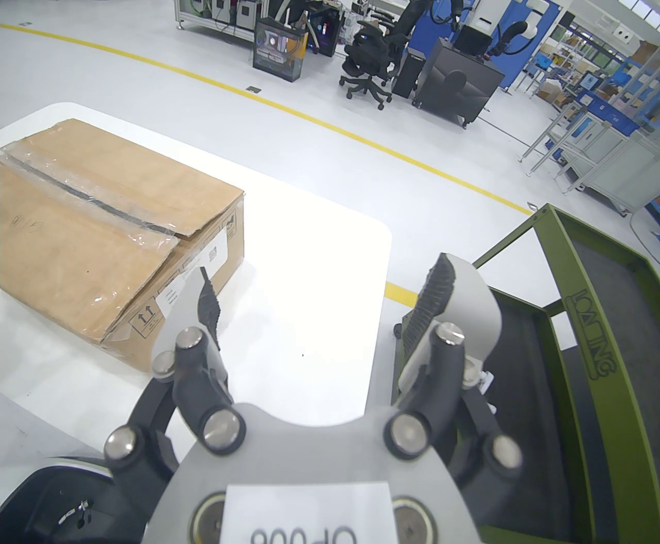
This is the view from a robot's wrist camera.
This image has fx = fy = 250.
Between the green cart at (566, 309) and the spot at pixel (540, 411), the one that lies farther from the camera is the spot at pixel (540, 411).
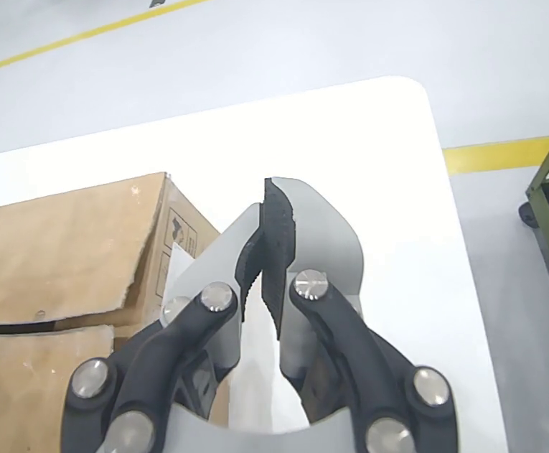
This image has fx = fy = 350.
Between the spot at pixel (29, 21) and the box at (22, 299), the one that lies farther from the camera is the spot at pixel (29, 21).
